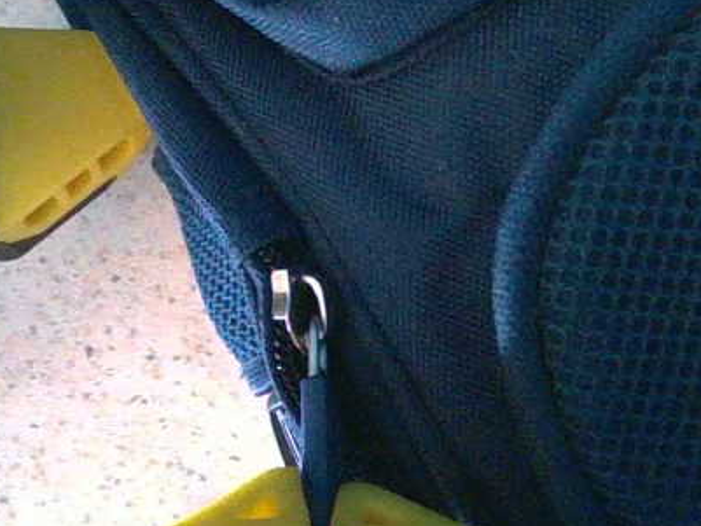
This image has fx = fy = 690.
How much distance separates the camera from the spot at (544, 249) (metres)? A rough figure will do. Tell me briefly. Relative to the camera, the spot at (544, 249) sits at a depth of 0.09 metres.
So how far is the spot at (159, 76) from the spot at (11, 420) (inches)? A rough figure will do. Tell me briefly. The distance from the spot at (159, 76) to the spot at (11, 420) is 7 inches.
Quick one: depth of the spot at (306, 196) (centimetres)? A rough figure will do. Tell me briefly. Seen from the camera, the spot at (306, 196) lies at a depth of 11 centimetres.
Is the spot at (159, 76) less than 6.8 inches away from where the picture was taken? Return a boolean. True
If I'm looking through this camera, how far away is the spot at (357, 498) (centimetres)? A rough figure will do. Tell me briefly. The depth of the spot at (357, 498) is 8 centimetres.
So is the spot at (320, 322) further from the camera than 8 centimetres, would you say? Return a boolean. True
